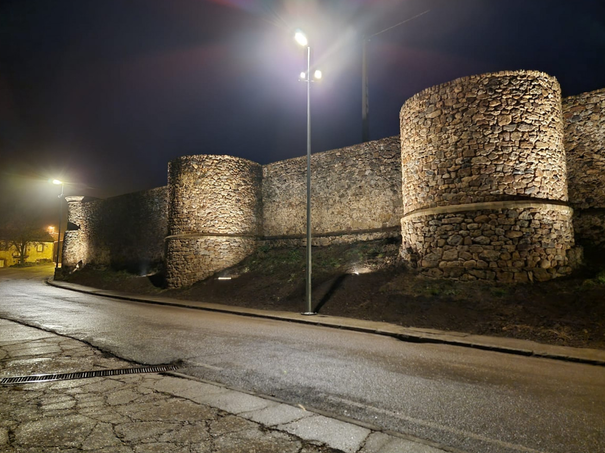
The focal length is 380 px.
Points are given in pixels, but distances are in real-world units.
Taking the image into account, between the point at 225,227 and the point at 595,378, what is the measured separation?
16.2 m

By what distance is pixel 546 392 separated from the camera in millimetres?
4770

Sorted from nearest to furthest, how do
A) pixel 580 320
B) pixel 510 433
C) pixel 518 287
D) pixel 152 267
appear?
pixel 510 433
pixel 580 320
pixel 518 287
pixel 152 267

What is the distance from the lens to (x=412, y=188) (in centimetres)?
1287

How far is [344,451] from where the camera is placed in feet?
10.3

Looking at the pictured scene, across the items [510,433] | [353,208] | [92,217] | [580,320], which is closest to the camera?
[510,433]

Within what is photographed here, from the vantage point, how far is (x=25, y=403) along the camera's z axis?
417 centimetres

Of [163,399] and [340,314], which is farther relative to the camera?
[340,314]

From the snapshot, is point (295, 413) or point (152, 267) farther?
point (152, 267)

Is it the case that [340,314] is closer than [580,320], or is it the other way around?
[580,320]

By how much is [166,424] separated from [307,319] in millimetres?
7266

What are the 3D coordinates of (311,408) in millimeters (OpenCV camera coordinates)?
(95, 1975, 4086)

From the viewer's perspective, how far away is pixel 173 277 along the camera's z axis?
1896 centimetres

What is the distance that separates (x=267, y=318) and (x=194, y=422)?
7822mm

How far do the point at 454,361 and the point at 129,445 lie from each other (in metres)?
5.07

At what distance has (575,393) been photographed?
474 cm

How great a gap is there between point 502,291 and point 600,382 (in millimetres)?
4925

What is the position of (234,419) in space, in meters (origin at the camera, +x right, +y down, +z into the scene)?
(-0.68, 1.93, 3.77)

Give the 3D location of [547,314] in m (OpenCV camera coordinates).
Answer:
(5.70, 2.05, 8.78)

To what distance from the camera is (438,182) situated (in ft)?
39.2

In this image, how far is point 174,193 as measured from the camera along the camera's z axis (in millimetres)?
19706

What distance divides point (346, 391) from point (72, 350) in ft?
16.9

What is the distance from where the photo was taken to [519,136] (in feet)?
36.0
